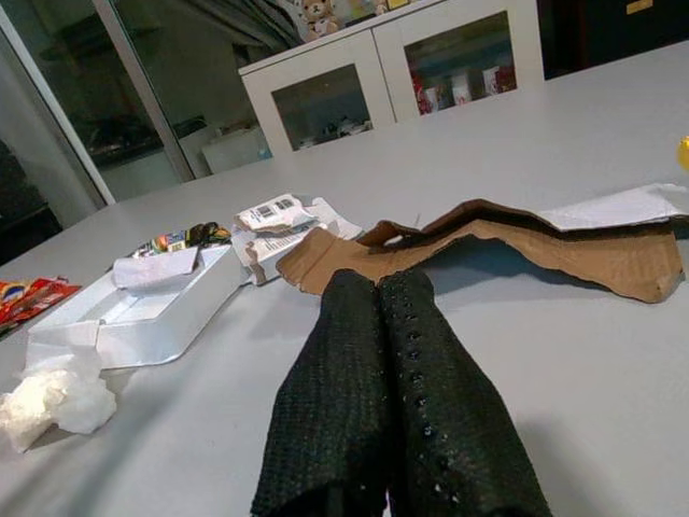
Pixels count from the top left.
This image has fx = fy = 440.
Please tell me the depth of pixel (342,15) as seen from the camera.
Looks like 123.7 cm.
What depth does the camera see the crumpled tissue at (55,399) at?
Around 24.9 cm.
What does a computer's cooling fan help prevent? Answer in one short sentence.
It helps prevent the computer's parts from overheating.
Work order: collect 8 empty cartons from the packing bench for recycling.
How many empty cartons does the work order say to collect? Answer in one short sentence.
The work order says to collect 8 empty cartons.
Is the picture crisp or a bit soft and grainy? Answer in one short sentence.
The picture looks a bit soft and grainy.
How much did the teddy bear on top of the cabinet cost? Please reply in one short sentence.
I can't tell its price from a photo.
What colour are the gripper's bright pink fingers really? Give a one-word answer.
Black
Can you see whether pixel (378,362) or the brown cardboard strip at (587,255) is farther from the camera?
Farther: the brown cardboard strip at (587,255)
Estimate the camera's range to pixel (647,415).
Estimated at 15.5 cm.
